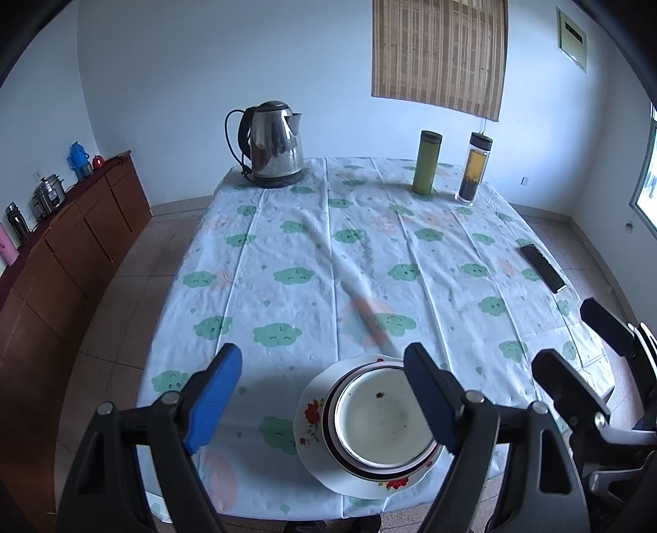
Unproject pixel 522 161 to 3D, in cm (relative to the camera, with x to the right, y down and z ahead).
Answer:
(202.9, -120.1, 170.2)

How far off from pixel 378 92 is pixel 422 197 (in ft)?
4.735

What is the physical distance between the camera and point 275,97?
4.871 feet

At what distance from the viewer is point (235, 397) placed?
0.300 m

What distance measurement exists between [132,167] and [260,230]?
221.0 cm

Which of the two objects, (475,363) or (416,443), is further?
(475,363)

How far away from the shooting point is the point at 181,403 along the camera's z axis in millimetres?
68

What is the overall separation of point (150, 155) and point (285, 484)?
253.9 cm

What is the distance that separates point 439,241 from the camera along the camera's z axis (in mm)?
510

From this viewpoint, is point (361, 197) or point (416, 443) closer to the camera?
point (416, 443)

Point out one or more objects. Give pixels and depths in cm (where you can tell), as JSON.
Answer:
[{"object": "clear bottle", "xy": [474, 168]}, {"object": "steel kettle", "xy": [273, 144], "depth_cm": 60.9}, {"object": "black phone", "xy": [542, 267]}, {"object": "flowered plate", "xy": [312, 414], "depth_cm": 25.5}, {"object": "wooden sideboard", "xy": [70, 254]}, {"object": "green flask", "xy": [427, 162], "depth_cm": 58.4}]

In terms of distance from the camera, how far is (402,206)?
60.4cm

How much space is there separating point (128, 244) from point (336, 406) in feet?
7.852

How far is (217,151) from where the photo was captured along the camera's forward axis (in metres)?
1.779

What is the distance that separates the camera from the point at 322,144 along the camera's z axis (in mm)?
1794

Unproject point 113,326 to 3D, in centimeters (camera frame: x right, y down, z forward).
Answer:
(-140.7, 31.7, 124.8)

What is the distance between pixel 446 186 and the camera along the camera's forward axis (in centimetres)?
70.3

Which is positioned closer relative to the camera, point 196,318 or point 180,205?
point 196,318
